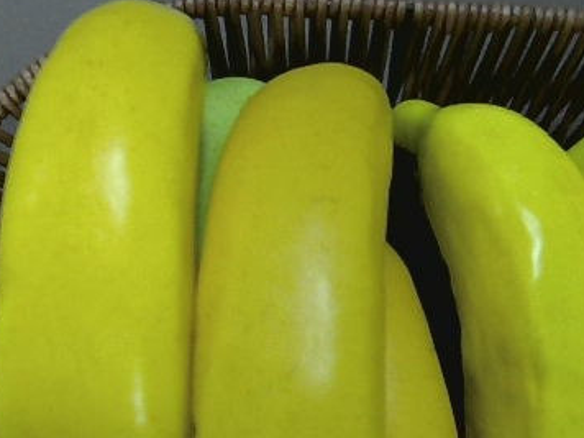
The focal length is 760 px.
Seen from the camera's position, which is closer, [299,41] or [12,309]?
[12,309]

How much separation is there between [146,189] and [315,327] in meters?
0.04

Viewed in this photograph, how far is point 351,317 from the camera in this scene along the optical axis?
136mm

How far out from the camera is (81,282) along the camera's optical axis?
13.5 cm

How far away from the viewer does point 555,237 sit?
6.60 inches

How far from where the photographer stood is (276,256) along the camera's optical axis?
0.14 m

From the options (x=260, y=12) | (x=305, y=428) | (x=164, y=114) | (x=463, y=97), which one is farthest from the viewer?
(x=463, y=97)

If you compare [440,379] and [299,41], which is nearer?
[440,379]

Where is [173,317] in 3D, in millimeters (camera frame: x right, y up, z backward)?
(-22, -18, -139)

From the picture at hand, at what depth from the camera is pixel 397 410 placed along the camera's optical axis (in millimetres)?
150

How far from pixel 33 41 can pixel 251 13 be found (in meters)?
0.09

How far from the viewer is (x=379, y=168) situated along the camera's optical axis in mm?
158

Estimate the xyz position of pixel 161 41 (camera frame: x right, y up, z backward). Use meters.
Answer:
(-0.028, 0.038, -0.161)

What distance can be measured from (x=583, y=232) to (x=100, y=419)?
0.11 m

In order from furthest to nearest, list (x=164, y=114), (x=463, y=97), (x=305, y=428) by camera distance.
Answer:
(x=463, y=97) > (x=164, y=114) > (x=305, y=428)

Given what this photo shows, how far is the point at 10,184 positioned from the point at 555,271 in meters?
0.11

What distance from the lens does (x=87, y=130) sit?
143 mm

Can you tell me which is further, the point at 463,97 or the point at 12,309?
the point at 463,97

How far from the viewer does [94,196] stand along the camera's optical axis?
0.14 m

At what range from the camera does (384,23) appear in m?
0.23

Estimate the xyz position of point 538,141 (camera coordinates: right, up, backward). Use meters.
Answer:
(0.057, 0.018, -0.181)

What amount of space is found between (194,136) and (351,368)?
5.8 centimetres

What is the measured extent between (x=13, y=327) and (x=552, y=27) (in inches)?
6.78
